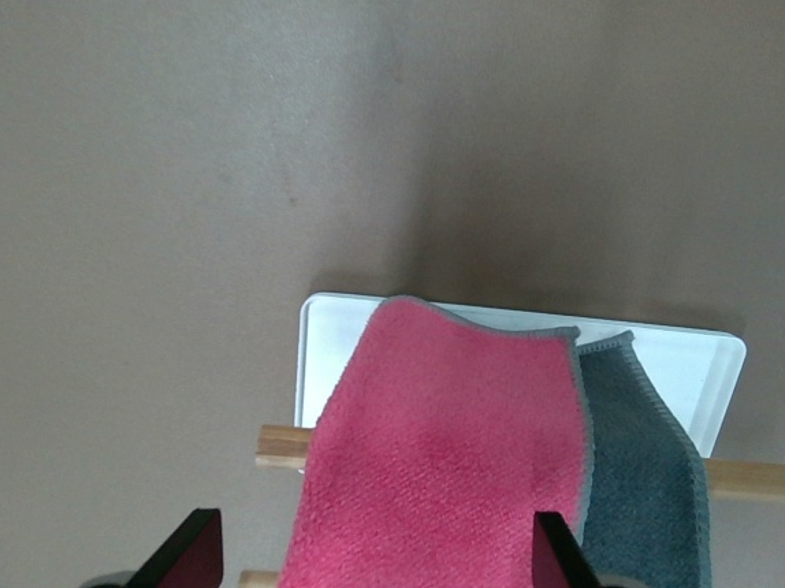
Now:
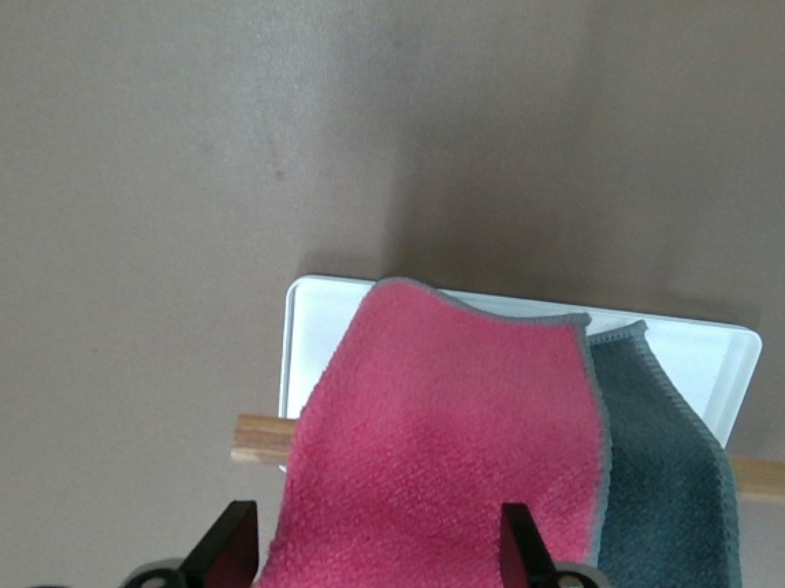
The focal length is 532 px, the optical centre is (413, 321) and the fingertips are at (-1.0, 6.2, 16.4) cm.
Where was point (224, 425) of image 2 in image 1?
[245, 431]
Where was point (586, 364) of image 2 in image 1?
[574, 374]
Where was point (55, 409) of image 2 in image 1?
[89, 417]
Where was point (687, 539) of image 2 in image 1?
[662, 532]
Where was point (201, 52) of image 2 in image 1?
[220, 93]
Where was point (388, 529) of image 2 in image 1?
[394, 525]
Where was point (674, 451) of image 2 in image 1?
[652, 454]
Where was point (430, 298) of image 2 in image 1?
[432, 315]
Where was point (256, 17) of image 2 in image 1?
[269, 60]
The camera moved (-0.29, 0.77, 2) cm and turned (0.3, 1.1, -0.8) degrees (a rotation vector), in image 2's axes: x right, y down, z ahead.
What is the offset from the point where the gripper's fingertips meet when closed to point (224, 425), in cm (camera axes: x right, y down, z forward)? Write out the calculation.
Same point in image 1: (245, 431)
Lens distortion: small
With the camera's turn undone = (245, 431) rotated by (-0.3, -1.1, 0.8) degrees = (232, 432)
Parallax in x = 232 − 224 = 8 px, too small to triangulate
Depth ≈ 27.1 cm
Right of the camera = (x − centre x) × depth / focal length = (224 − 413) × 27.1 / 532 = -9.6 cm
Down from the camera = (y − centre y) × depth / focal length = (425 − 321) × 27.1 / 532 = 5.3 cm
From the fingertips = (right, down, depth) − fingertips = (-9.6, 5.3, 27.1) − (-1.0, 6.2, 16.4) = (-8.6, -0.9, 10.7) cm
If I closed now, would that point be between the fingertips? no
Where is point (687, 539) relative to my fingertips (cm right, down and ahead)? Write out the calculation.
Same point in image 1: (662, 532)
Lens distortion: small
With the camera's turn undone = (662, 532) rotated by (-0.3, -1.1, 0.8) degrees = (647, 537)
Parallax in x = 647 − 687 = -40 px
Pixels from centre = 647 − 413 = 234 px
Depth = (focal length × move right − pixels from centre × move ahead) / parallax = (532 × (-0.29) − 234 × 2) / (-40) = (-154.28 − 468) / (-40) = -622.28 / (-40) = 15.6 cm
Right of the camera = (x − centre x) × depth / focal length = (687 − 413) × 15.6 / 532 = 8.0 cm
Down from the camera = (y − centre y) × depth / focal length = (539 − 321) × 15.6 / 532 = 6.4 cm
From the fingertips = (right, down, depth) − fingertips = (8.0, 6.4, 15.6) − (-1.0, 6.2, 16.4) = (9.0, 0.2, -0.8) cm
If I closed now, would that point be between the fingertips? no
